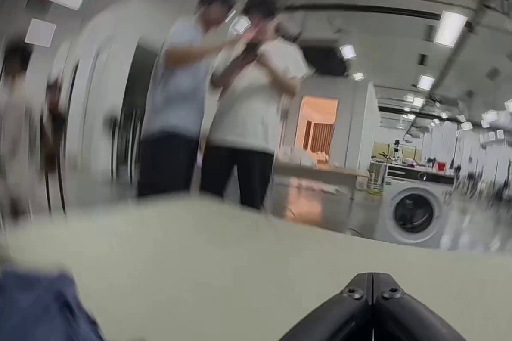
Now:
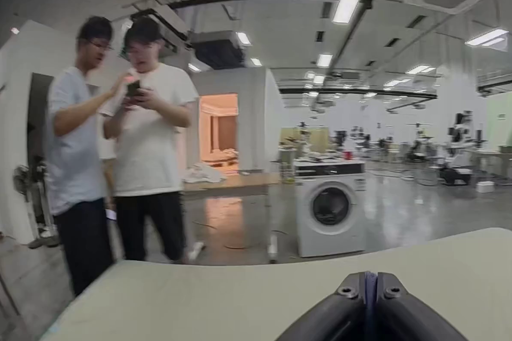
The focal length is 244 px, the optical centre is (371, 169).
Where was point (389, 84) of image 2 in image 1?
[487, 118]
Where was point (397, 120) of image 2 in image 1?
[490, 156]
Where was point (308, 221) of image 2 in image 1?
[389, 223]
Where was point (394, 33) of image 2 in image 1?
[495, 62]
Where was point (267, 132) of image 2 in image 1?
[362, 140]
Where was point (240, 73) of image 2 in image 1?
[343, 82]
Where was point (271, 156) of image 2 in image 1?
[361, 165]
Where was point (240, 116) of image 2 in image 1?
[337, 123]
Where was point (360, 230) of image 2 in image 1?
[436, 244]
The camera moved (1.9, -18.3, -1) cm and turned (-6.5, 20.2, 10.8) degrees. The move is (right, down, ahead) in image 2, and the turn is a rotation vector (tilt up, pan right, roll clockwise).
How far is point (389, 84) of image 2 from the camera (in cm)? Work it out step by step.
In image 1: (487, 118)
Lens distortion: too large to triangulate
Estimated depth ≈ 825.8 cm
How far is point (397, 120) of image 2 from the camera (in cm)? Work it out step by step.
In image 1: (490, 156)
Lens distortion: too large to triangulate
Estimated depth ≈ 800.7 cm
